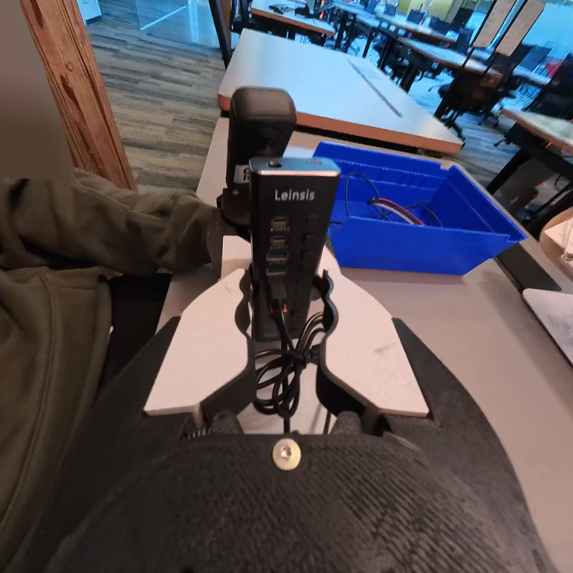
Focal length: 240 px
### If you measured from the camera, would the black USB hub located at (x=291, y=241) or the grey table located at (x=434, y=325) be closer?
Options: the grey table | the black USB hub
the black USB hub

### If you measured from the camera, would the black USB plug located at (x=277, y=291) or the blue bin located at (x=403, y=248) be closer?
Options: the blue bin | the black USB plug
the black USB plug

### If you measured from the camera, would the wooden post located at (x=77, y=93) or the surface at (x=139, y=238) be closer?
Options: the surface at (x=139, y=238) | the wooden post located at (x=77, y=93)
the surface at (x=139, y=238)

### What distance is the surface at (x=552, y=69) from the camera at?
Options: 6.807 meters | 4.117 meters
4.117 meters

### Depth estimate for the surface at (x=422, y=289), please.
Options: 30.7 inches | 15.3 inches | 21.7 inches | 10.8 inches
15.3 inches

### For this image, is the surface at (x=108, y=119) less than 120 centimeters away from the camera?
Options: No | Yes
Yes

